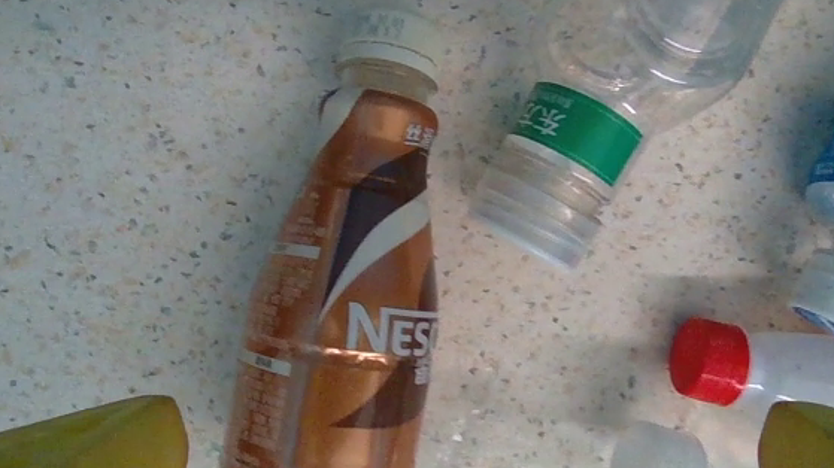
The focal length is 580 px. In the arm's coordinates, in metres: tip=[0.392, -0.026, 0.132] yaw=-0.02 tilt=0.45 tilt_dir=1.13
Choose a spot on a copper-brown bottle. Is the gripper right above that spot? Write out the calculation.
Copper-brown bottle: pixel (318, 461)
Going straight down, the gripper lands at: (422, 326)
Offset right in the image ≈ -0.027 m
Offset up in the image ≈ -0.031 m
Image right, in the arm's axes = (cos(yaw), sin(yaw)) = (cos(-0.02), sin(-0.02)) = (1.000, -0.020)
Image up, in the arm's axes = (-sin(yaw), cos(yaw)) = (0.020, 1.000)
Move = offset right × image right + offset up × image up = -0.027 × (1.000, -0.020) + (-0.031) × (0.020, 1.000) = (-0.028, -0.030) m
New position = tip + move = (0.392, -0.026) + (-0.028, -0.030) = (0.364, -0.056) m
Length of the move = √((-0.028)² + (-0.030)²) = 0.041 m
Lined up (within 0.02 m)? 0.041 ≥ 0.02, so no
